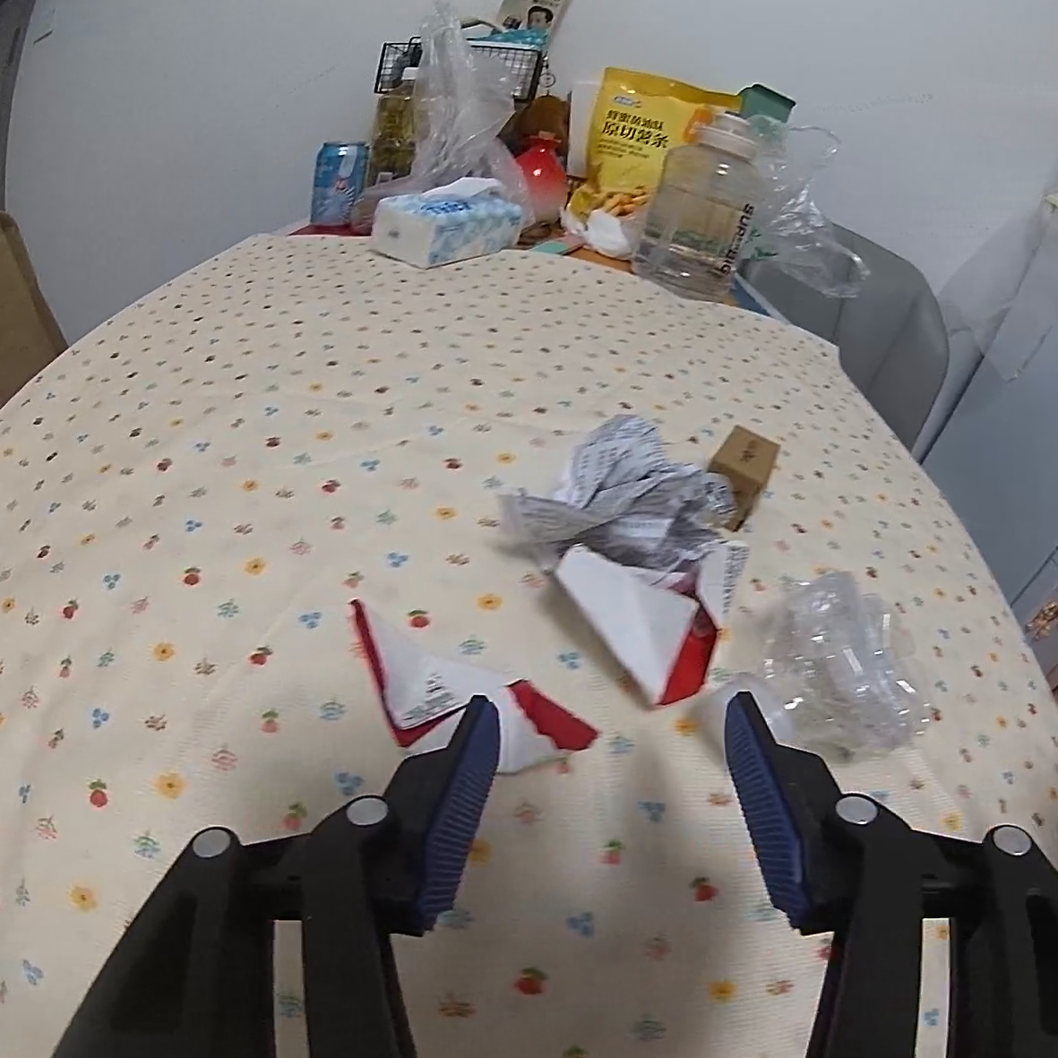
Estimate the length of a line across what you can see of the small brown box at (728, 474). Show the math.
Actual span: about 2.8 cm
Edges: (708, 464), (763, 491)
Span in the image = sqrt((763 - 708)^2 + (491 - 464)^2) = 61 px
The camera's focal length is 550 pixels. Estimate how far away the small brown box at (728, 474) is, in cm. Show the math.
Depth = focal length * actual span / span in the image = 550 * 2.8 / 61 = 25.2 cm
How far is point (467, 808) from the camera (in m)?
0.087
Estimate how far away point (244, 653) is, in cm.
14.8
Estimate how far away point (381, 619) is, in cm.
17.4
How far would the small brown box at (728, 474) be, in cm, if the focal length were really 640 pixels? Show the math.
Depth = focal length * actual span / span in the image = 640 * 2.8 / 61 = 29.4 cm
